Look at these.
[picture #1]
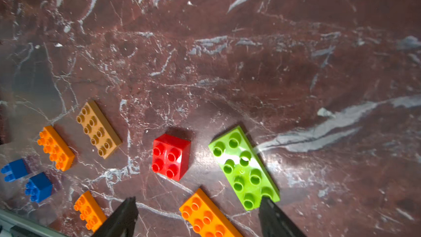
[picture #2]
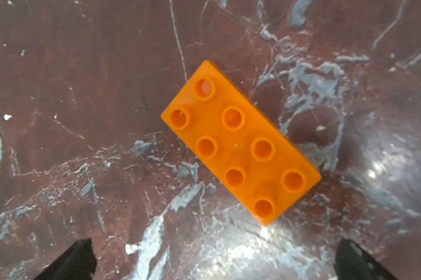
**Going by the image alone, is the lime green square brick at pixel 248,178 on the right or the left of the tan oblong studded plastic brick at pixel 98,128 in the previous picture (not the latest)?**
Right

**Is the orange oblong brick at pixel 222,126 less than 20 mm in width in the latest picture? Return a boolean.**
False

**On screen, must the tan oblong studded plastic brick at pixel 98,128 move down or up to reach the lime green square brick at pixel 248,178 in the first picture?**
Down

